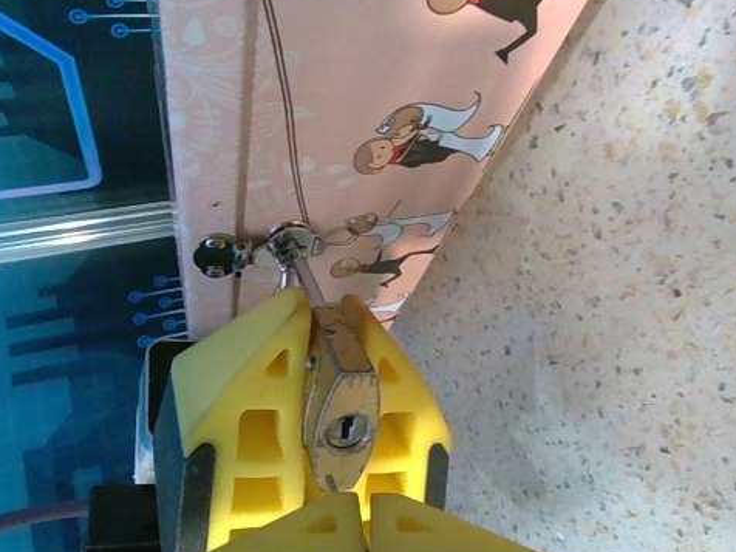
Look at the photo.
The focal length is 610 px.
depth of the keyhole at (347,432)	118 mm
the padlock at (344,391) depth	113 mm
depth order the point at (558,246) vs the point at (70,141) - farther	the point at (70,141)
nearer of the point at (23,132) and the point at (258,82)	the point at (258,82)
